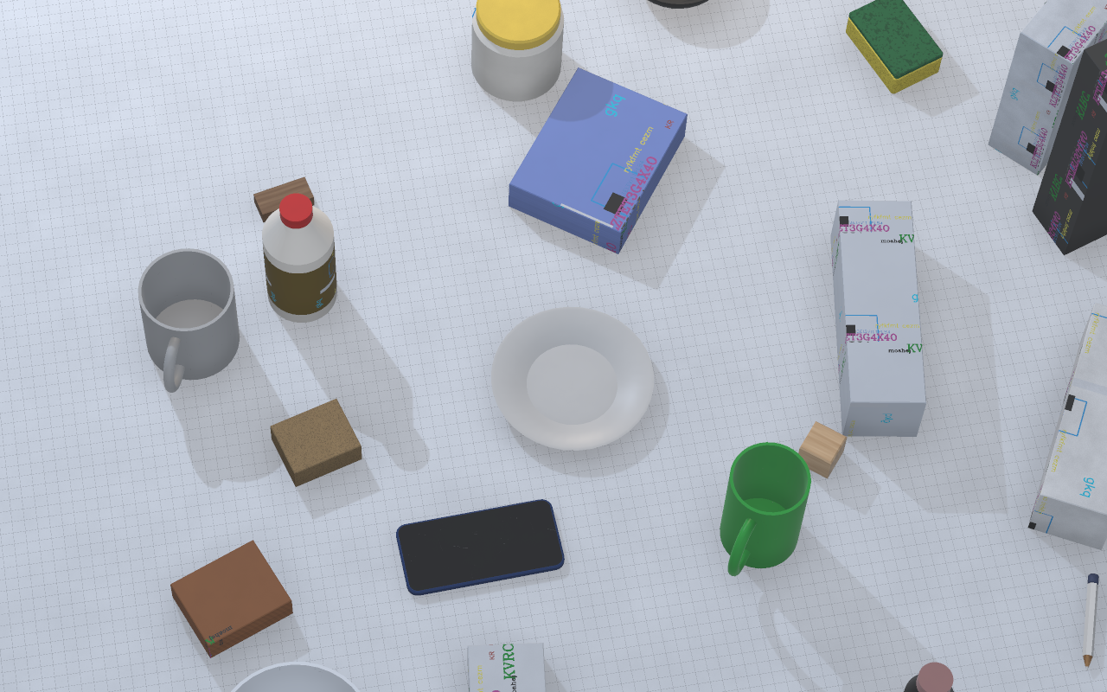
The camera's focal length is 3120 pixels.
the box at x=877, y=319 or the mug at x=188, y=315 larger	box
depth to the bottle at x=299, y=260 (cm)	285
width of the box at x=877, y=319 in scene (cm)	8
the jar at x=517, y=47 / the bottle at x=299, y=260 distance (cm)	32
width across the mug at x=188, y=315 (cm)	8
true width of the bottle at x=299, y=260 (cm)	7
